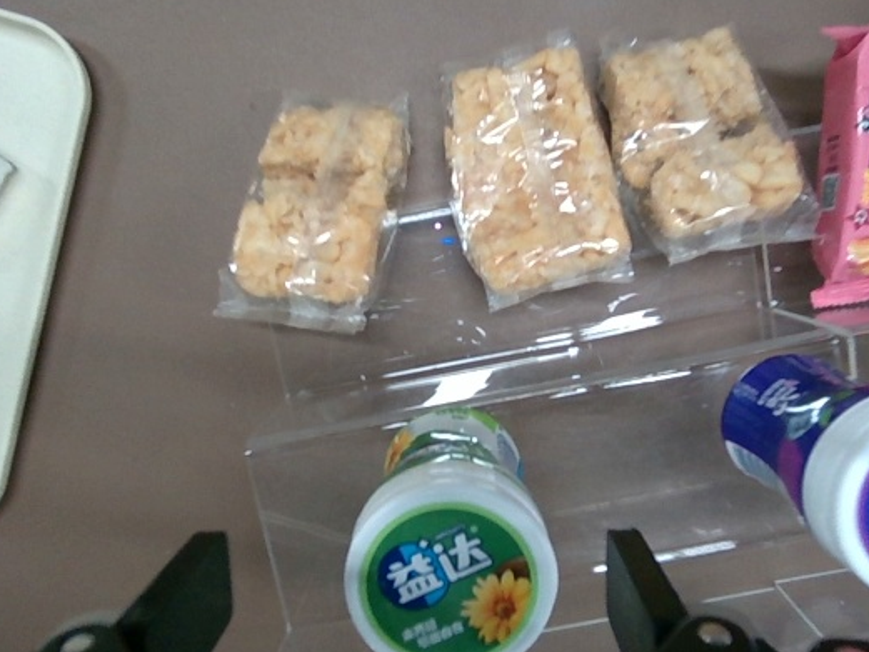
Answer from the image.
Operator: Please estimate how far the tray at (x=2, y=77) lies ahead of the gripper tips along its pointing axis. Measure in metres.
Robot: About 0.18 metres.
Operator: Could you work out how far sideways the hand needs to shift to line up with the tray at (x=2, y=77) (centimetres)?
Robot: It comes to 22 centimetres left.
